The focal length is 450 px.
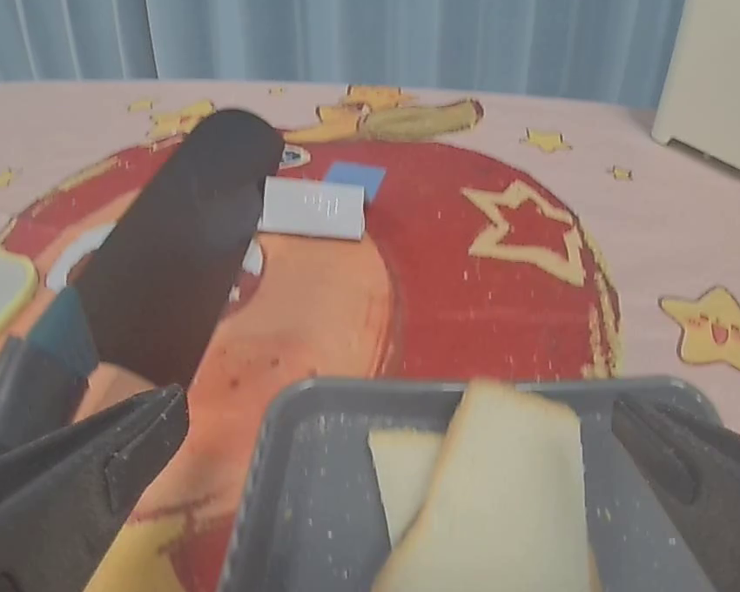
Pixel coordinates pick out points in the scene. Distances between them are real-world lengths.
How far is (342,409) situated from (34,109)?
1.609 ft

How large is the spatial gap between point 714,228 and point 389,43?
2.525 feet

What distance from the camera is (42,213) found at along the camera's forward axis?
26.3 centimetres

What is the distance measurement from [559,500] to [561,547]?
13mm

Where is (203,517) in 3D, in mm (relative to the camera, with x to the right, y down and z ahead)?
(-53, 73, 142)

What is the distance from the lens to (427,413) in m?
0.160

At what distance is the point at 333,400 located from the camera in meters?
0.163

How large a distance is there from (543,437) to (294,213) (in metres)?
0.164

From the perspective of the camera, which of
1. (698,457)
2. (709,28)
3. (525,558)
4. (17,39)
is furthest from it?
(17,39)

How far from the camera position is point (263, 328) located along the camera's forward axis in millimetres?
199

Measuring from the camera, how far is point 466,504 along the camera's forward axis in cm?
11.6

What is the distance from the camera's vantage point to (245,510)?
0.130 m

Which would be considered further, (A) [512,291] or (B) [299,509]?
(A) [512,291]

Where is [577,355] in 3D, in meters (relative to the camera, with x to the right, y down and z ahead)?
(0.085, 0.028, 0.181)

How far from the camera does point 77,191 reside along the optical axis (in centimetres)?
28.2

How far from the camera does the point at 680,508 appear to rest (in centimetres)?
7.8

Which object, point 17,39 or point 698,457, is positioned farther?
point 17,39

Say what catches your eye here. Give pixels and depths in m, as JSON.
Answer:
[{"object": "grey tray", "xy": [302, 550], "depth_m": 0.132}]
